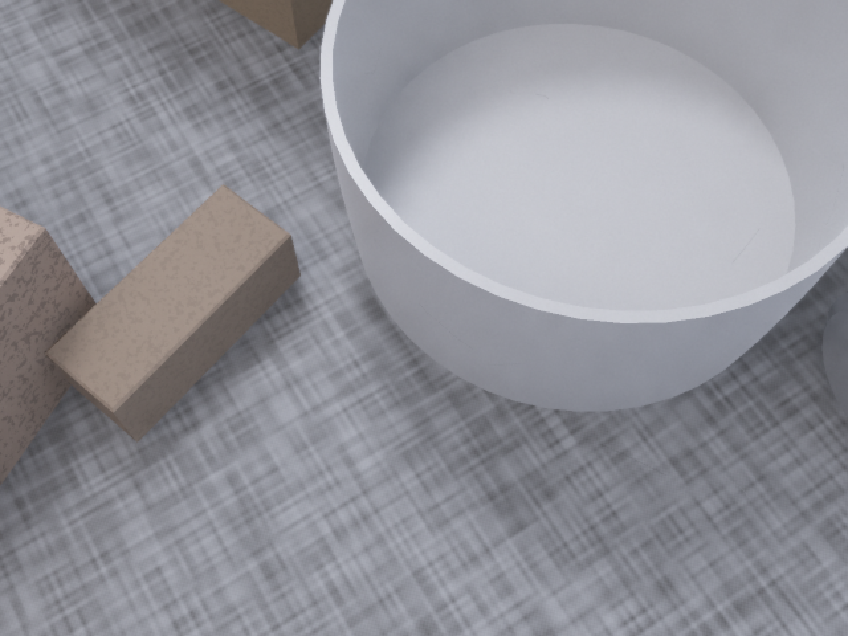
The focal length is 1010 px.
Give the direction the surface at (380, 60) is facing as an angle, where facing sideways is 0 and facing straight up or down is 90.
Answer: 4 degrees
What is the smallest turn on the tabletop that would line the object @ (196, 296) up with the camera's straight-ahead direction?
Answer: 39 degrees
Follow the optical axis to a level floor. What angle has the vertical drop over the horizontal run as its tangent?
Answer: 65 degrees
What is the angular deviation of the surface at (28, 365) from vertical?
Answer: 0 degrees
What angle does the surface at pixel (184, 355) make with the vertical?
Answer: 0 degrees
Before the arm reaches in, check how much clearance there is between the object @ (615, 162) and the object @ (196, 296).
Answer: 0.018 meters
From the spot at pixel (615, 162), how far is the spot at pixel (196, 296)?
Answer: 0.141 meters
